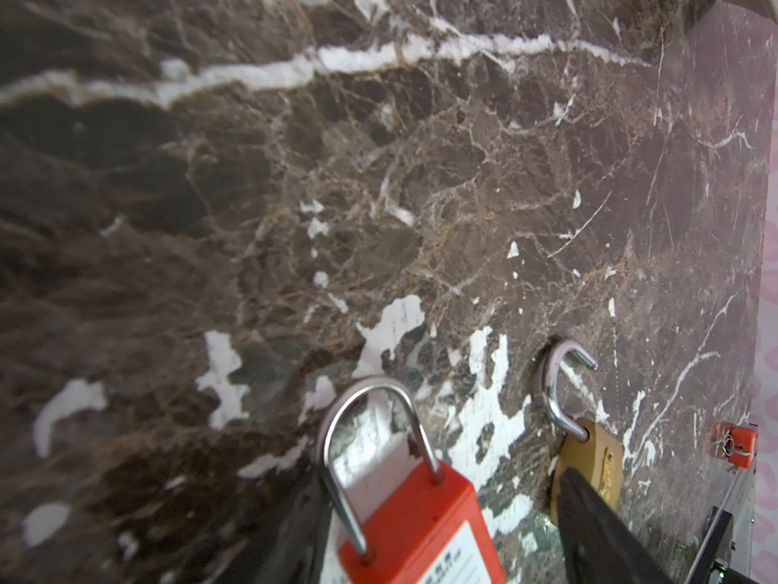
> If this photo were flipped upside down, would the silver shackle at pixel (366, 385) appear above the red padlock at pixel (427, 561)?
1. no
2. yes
1
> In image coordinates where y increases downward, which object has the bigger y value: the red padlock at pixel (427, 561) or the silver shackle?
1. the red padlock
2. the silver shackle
1
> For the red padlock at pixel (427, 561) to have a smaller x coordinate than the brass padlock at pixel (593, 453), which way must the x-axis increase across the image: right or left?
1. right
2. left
1
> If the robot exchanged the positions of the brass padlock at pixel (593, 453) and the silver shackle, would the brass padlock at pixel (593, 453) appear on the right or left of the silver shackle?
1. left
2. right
1
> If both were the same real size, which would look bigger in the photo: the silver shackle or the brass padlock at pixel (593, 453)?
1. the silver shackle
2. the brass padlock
1
